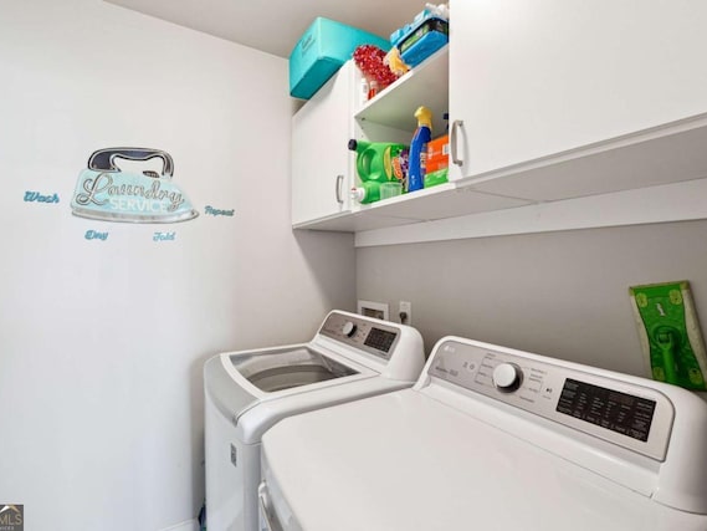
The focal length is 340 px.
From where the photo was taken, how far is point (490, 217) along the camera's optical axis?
4.15ft

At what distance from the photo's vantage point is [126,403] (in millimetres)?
1416

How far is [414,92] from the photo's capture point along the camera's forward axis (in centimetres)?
119

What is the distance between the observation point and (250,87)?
1722 millimetres

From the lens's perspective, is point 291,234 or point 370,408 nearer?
point 370,408

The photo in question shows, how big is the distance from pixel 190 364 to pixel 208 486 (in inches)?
20.3

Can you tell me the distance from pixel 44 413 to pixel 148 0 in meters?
1.72

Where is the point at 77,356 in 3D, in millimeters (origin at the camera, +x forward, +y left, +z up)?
(1323, 1116, -366)

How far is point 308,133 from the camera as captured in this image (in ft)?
5.38

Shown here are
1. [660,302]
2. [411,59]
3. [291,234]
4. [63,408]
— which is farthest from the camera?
[291,234]

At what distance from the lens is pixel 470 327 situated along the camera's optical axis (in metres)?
1.37

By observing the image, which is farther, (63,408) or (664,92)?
(63,408)

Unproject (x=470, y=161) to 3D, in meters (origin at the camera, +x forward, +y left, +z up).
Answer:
(0.84, -0.29, 0.26)

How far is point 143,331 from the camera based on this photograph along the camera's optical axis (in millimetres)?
1454

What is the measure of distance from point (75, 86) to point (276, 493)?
166 centimetres

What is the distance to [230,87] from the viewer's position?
5.47 ft

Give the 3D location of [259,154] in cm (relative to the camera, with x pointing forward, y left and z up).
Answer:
(174, 49, 58)

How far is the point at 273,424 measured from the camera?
90 centimetres

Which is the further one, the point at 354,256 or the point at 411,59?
the point at 354,256

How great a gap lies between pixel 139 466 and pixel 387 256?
149 centimetres

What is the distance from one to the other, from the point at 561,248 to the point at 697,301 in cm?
33

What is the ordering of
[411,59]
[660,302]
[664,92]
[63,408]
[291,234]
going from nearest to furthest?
1. [664,92]
2. [660,302]
3. [411,59]
4. [63,408]
5. [291,234]

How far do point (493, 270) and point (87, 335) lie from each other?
5.37 feet
